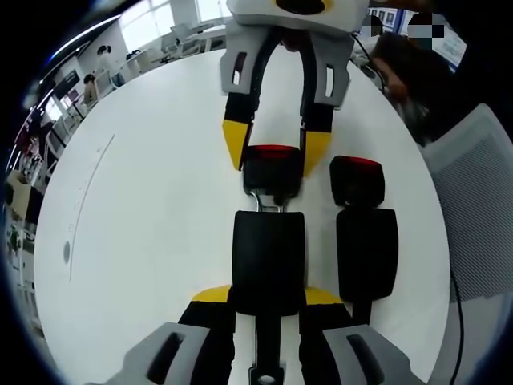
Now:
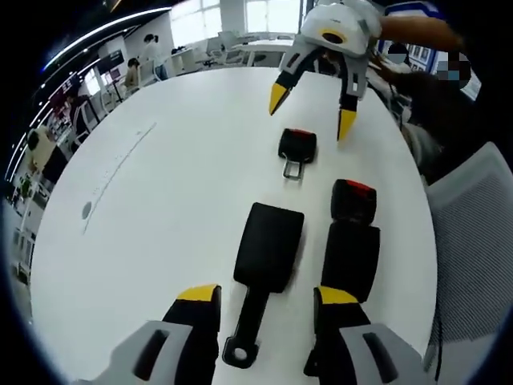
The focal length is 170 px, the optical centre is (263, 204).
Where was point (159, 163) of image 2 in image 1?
[123, 180]
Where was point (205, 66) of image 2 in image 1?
[162, 63]
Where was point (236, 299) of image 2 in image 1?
[246, 325]
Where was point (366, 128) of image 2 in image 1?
[347, 93]
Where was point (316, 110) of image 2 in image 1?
[287, 81]
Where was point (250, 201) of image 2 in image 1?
[233, 204]
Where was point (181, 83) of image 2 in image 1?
[136, 86]
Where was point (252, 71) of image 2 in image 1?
[209, 56]
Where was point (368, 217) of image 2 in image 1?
[378, 197]
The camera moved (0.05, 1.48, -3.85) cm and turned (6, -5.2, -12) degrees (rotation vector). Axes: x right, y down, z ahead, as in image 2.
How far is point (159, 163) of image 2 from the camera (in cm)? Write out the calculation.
Same point in image 1: (123, 180)
Lens distortion: too large to triangulate
Depth ≈ 23.1 cm
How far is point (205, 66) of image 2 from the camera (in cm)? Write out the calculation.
Same point in image 1: (162, 63)
Lens distortion: too large to triangulate
Depth ≈ 211.2 cm
